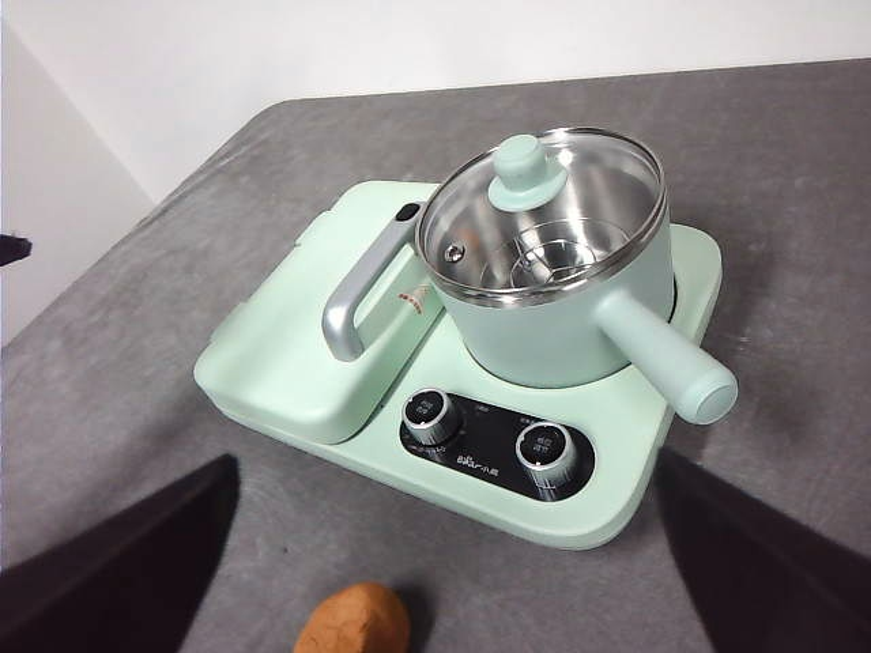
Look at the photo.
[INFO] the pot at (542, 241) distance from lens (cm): 38.9
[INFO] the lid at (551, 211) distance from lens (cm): 38.4
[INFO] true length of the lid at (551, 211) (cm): 15.4
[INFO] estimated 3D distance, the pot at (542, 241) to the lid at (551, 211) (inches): 0.8
